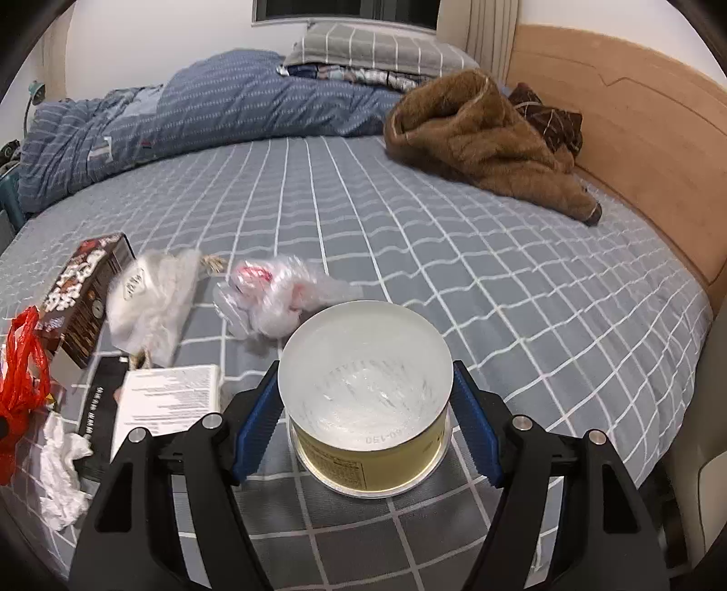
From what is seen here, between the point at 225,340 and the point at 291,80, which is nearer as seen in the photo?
the point at 225,340

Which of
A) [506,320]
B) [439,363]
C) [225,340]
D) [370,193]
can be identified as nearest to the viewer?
[439,363]

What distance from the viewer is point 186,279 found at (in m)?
0.200

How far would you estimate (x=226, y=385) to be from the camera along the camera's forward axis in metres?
0.171

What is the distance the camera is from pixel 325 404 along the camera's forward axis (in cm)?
8.4

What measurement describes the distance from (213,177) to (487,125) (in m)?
0.545

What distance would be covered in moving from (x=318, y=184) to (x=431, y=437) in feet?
1.383

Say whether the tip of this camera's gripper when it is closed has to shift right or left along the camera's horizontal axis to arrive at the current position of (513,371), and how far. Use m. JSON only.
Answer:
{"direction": "right", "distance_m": 0.107}

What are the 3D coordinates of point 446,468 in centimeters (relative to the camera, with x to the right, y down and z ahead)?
(4.5, 10.3, 14.0)

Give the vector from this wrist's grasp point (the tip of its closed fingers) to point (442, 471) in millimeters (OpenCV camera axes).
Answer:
(42, 67, 10)

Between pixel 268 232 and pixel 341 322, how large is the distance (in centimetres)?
24.1

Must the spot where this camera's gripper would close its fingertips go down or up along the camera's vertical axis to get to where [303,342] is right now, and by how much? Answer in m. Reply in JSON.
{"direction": "up", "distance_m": 0.020}

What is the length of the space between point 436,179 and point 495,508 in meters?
0.487

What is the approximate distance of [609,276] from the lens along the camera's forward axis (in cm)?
28.0

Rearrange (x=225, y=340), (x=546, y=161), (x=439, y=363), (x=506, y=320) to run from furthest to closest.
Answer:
(x=546, y=161) → (x=506, y=320) → (x=225, y=340) → (x=439, y=363)

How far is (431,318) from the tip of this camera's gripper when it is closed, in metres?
0.112

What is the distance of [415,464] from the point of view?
3.80 inches

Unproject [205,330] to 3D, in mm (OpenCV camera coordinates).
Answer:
(-136, 28, 201)

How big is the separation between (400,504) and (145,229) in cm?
46.3

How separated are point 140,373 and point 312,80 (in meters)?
0.827

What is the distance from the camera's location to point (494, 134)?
1.404 feet

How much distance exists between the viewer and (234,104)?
1.816 ft

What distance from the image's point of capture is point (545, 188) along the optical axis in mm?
407

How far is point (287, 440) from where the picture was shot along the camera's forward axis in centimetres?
15.1

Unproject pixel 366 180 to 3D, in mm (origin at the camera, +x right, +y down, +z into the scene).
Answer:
(-6, -194, 441)

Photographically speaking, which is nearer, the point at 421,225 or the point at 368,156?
the point at 421,225

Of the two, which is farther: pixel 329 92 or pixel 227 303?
pixel 329 92
